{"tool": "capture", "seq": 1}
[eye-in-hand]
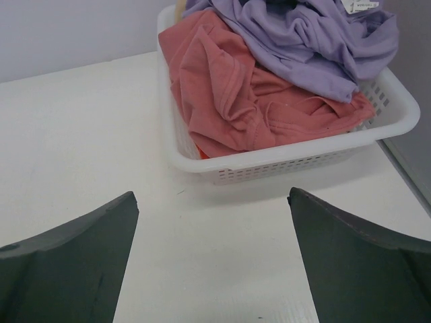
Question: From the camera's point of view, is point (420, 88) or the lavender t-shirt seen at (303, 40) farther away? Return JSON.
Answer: {"estimate": "point (420, 88)"}

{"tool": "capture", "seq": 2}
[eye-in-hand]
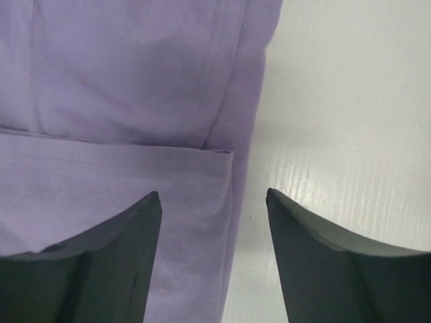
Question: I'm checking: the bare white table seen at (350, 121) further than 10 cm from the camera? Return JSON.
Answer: {"estimate": true}

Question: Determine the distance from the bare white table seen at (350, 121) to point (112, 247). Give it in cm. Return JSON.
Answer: {"estimate_cm": 17.3}

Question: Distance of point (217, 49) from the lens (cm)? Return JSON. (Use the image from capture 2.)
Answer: {"estimate_cm": 18.5}

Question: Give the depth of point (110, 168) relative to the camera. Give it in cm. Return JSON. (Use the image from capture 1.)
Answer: {"estimate_cm": 38.8}

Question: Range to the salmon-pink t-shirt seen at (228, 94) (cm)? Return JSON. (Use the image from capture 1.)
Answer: {"estimate_cm": 25.7}

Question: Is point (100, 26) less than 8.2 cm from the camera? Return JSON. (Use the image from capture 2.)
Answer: {"estimate": false}

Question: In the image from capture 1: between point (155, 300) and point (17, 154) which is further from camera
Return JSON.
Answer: {"estimate": "point (17, 154)"}

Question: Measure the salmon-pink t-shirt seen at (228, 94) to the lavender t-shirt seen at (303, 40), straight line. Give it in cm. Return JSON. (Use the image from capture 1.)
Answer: {"estimate_cm": 10.8}

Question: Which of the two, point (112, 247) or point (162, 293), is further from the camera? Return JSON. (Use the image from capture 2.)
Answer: {"estimate": "point (162, 293)"}

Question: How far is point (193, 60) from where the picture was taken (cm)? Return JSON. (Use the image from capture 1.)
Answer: {"estimate_cm": 27.4}

